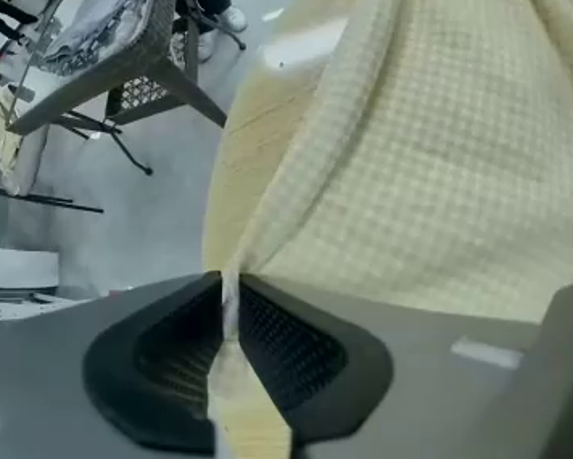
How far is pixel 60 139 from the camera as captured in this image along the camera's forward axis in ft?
3.902

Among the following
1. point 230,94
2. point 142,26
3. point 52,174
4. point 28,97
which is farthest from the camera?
point 52,174

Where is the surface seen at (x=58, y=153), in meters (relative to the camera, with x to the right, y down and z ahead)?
(-1.609, -0.439, 1.186)

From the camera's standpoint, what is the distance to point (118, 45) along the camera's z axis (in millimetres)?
264

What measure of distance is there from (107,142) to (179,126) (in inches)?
21.29

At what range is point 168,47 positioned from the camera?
30.6 cm

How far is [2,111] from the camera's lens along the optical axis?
56.0 centimetres

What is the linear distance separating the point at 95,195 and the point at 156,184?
0.469 meters

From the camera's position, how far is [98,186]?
3.631 feet

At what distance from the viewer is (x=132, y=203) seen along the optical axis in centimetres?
106.7

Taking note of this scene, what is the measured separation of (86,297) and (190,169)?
38.66 inches

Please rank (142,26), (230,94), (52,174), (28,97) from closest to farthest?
(142,26) < (28,97) < (230,94) < (52,174)

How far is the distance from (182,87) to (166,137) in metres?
0.621

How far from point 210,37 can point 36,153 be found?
1030mm

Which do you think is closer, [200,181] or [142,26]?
[142,26]

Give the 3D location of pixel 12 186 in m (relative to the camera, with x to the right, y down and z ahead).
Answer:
(-1.175, -0.092, 0.635)

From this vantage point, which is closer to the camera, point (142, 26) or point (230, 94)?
point (142, 26)

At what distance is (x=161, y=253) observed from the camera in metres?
1.044

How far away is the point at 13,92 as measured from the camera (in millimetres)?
518

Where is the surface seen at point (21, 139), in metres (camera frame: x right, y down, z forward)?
(-1.253, -0.339, 0.669)

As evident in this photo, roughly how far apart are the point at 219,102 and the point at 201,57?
0.298 metres

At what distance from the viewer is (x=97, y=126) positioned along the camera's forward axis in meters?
0.700

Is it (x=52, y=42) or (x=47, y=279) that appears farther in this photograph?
(x=47, y=279)
